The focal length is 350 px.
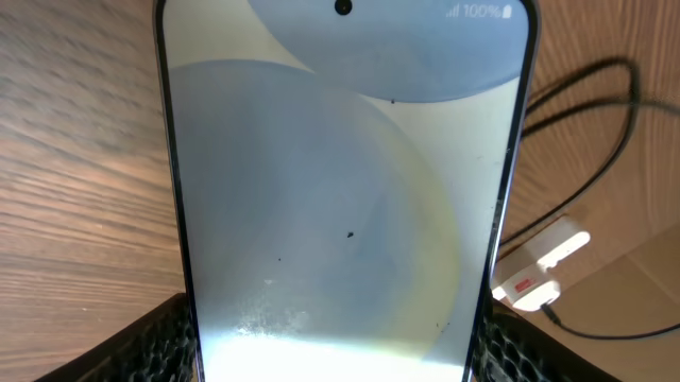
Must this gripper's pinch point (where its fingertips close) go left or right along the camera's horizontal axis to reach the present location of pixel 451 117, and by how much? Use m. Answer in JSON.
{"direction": "right", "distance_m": 0.024}

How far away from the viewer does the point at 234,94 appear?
7.1 cm

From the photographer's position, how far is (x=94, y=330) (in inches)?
8.69

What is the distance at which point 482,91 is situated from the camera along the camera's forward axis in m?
0.07

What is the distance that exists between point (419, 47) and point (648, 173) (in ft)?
1.48

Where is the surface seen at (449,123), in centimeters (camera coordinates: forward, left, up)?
(7.1, -2.2, 1.4)

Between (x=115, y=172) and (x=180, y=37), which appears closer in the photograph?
(x=180, y=37)

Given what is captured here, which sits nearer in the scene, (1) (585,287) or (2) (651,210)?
(2) (651,210)

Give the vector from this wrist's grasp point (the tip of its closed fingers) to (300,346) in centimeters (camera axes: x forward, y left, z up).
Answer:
(-0.5, 1.0, -0.7)

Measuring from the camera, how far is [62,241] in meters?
0.16

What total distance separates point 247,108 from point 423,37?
38 millimetres

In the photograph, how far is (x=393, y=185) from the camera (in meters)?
0.08

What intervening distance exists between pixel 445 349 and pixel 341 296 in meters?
0.03

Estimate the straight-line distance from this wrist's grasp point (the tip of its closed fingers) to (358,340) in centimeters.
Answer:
0.9

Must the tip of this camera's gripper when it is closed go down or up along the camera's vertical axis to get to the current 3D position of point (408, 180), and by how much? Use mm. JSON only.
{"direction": "up", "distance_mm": 36}

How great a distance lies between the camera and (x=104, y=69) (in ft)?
0.38

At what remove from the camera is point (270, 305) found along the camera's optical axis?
3.39 inches

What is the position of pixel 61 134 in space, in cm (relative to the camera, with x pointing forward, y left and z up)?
(12.6, 10.3, 2.1)

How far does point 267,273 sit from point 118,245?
134mm

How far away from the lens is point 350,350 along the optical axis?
0.09m

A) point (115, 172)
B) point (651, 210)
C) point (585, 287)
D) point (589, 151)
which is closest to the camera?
point (115, 172)

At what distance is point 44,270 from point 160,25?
0.17 meters

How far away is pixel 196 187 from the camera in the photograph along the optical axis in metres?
0.08

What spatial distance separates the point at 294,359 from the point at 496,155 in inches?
2.83

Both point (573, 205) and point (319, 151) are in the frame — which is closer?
point (319, 151)

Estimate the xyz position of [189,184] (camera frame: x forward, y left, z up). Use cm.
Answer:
(7.7, 3.4, 0.2)

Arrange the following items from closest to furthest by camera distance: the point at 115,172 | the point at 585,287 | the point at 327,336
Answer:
the point at 327,336
the point at 115,172
the point at 585,287
